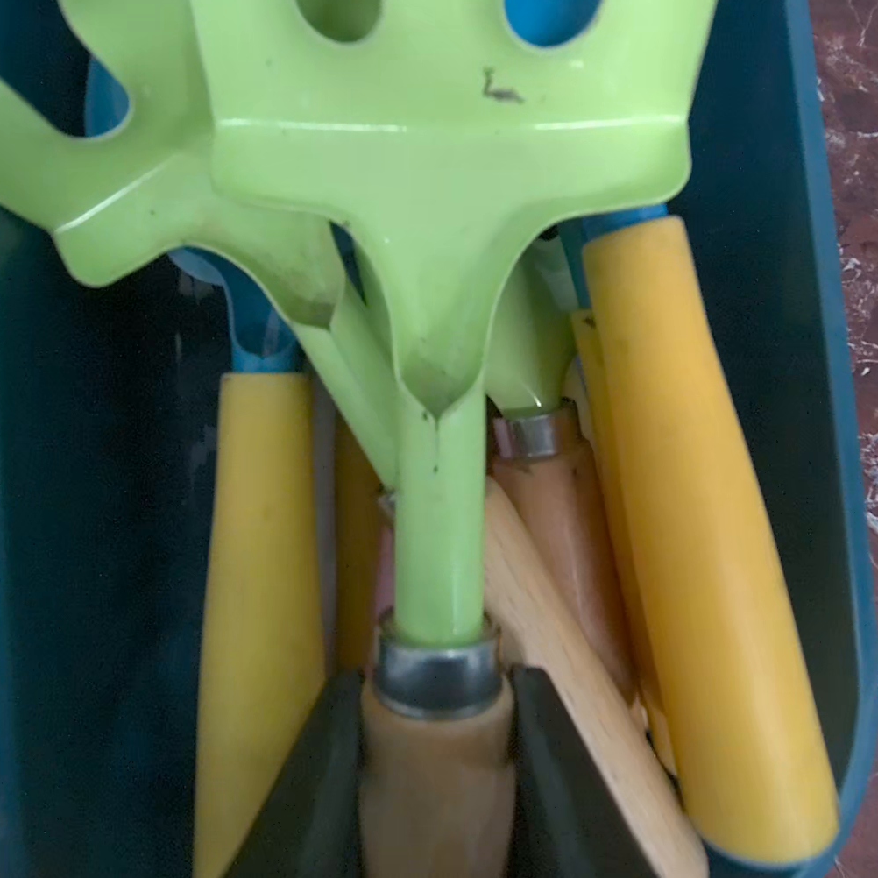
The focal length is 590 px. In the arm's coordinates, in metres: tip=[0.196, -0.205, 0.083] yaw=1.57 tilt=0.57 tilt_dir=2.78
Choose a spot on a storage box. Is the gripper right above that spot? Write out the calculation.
Storage box: pixel (33, 470)
Where the gripper would land: (435, 692)
Error right in the image ≈ -0.067 m
Error up in the image ≈ 0.033 m
Image right, in the arm's axes = (cos(yaw), sin(yaw)) = (cos(1.57), sin(1.57)) = (0.001, 1.000)
Image up, in the arm's axes = (-sin(yaw), cos(yaw)) = (-1.000, 0.001)
Move = error right × image right + error up × image up = -0.067 × (0.001, 1.000) + 0.033 × (-1.000, 0.001) = (-0.033, -0.067) m
Goal = tip + move = (0.196, -0.205) + (-0.033, -0.067) = (0.163, -0.272) m
Length of the move = √((-0.033)² + (-0.067)²) = 0.075 m
Lined up (within 0.02 m)? 0.075 ≥ 0.02, so no
